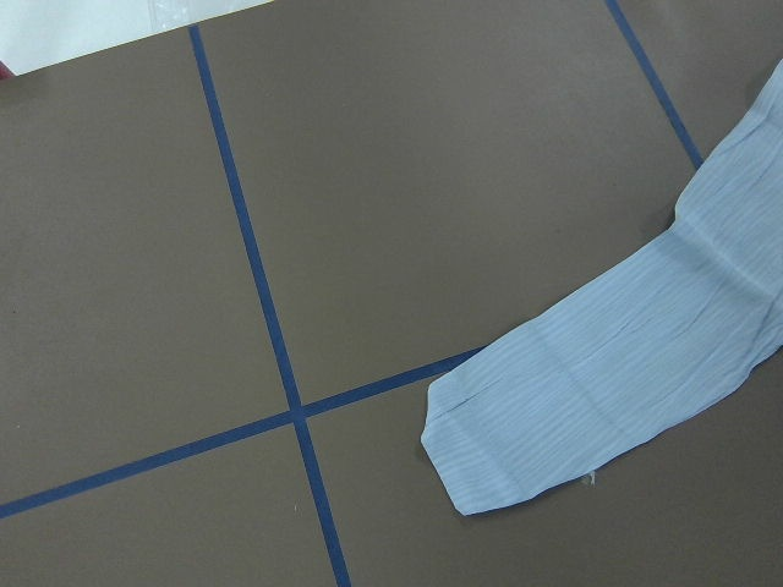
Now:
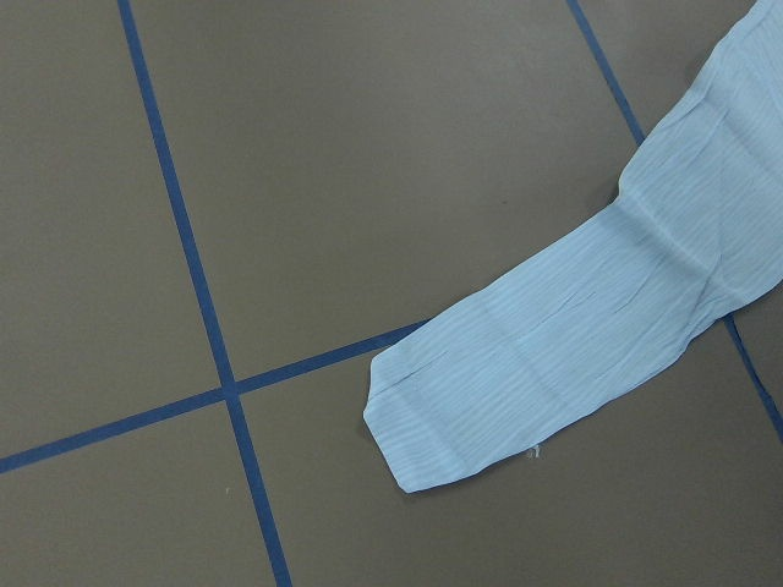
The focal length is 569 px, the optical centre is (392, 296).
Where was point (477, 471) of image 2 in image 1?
[532, 496]
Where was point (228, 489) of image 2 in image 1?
[296, 507]
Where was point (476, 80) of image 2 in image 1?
[529, 111]
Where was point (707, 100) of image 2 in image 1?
[769, 121]
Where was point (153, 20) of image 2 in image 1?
[226, 71]
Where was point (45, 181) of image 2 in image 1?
[134, 223]
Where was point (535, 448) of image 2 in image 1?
[590, 474]
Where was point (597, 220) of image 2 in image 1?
[653, 247]
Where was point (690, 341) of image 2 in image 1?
[752, 369]
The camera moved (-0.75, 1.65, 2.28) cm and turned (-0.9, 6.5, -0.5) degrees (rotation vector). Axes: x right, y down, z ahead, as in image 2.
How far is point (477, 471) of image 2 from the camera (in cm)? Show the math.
Same point in image 1: (532, 496)
Lens distortion: small
With the camera's turn undone = (532, 496) rotated by (0.9, -6.5, 0.5) degrees = (463, 483)
Shift in x = 463 - 477 = -14 px
Pixels from centre = 463 - 392 = 71 px
Depth = (focal length * move right - pixels from centre * move ahead) / shift = (569 * (-0.75) - 71 * 2.28) / (-14) = (-426.75 - 161.88) / (-14) = -588.63 / (-14) = 42.0 cm
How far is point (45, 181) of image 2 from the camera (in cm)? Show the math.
Same point in image 1: (134, 223)
Lens distortion: small
With the camera's turn undone = (134, 223) rotated by (0.9, -6.5, 0.5) degrees = (52, 206)
Shift in y = 206 - 181 = 25 px
Pixels from centre = 206 - 296 = -90 px
Depth = (focal length * move down - pixels from centre * move ahead) / shift = (569 * 1.65 - (-90) * 2.28) / 25 = (938.85 - (-205.2)) / 25 = 1144.05 / 25 = 45.8 cm
